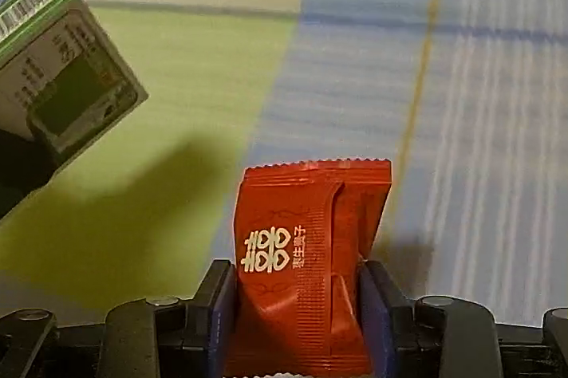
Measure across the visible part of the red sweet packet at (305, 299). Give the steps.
Actual span ≈ 4.7 cm
Edges: (301, 375), (314, 161)
Span in pixels = √((314 - 301)² + (375 - 161)²) = 214 px
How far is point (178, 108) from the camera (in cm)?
29.0
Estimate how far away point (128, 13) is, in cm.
33.8
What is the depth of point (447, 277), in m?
0.21
